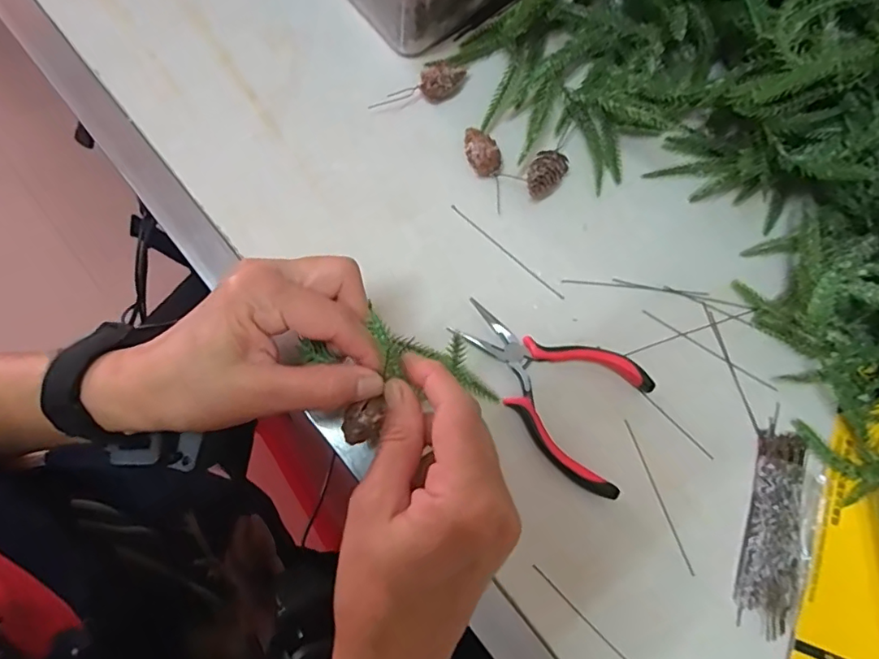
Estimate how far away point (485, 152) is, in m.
0.374
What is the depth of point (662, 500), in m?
0.345
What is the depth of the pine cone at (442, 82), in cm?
39.2
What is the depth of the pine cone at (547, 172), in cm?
37.8
